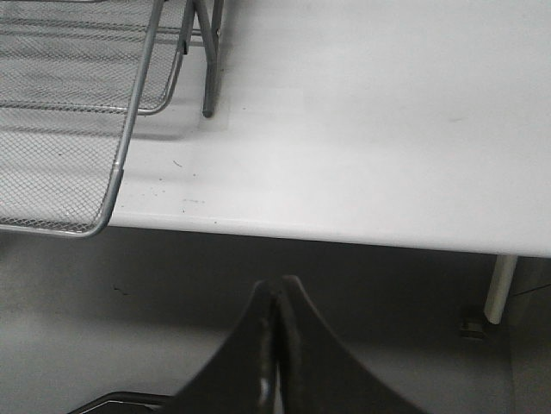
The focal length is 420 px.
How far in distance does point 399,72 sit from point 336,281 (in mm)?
763

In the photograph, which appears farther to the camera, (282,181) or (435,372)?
(435,372)

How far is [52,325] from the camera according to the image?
1.11m

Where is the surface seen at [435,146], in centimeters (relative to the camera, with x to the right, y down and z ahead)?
(15.4, -4.8, 40.5)

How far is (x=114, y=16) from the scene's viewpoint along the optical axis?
0.47 m

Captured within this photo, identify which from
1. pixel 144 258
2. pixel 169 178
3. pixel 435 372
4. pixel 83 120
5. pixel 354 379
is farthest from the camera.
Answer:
pixel 144 258

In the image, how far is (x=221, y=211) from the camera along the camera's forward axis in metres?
0.39

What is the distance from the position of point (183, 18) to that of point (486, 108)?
0.980 feet

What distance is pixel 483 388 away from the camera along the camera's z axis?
100.7 centimetres

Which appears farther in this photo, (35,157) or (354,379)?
(35,157)

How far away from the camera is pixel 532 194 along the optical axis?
384 millimetres

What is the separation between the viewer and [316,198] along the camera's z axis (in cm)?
39.3

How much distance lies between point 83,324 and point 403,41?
1033 millimetres

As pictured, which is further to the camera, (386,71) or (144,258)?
(144,258)

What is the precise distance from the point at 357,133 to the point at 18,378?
110.0cm

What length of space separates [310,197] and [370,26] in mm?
207

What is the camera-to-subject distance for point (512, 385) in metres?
1.00

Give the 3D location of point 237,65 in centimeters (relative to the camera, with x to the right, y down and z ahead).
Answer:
(-3.8, -13.9, 45.0)

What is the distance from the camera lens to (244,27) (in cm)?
46.7

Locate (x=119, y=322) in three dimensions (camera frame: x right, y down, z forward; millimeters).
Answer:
(-397, 323, 1103)

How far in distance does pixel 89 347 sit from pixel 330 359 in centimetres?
117.1

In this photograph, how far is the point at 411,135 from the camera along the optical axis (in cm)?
41.0

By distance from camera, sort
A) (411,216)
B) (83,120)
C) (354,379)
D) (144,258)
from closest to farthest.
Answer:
1. (354,379)
2. (411,216)
3. (83,120)
4. (144,258)
